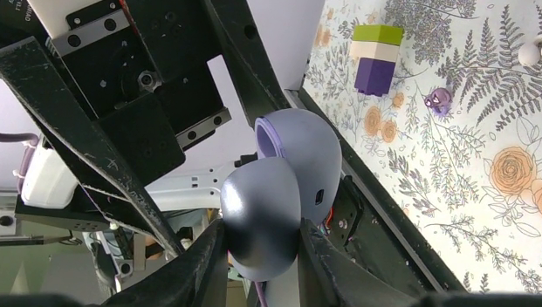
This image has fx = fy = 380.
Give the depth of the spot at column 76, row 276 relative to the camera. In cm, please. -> 245.0 cm.
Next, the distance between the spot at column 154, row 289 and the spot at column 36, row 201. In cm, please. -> 47.2 cm.
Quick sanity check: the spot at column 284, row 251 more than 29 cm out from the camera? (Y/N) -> N.
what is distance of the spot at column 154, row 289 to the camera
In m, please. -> 0.075 m.
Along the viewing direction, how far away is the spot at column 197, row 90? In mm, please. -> 241 mm.
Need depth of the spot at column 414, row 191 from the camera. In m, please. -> 0.420 m.
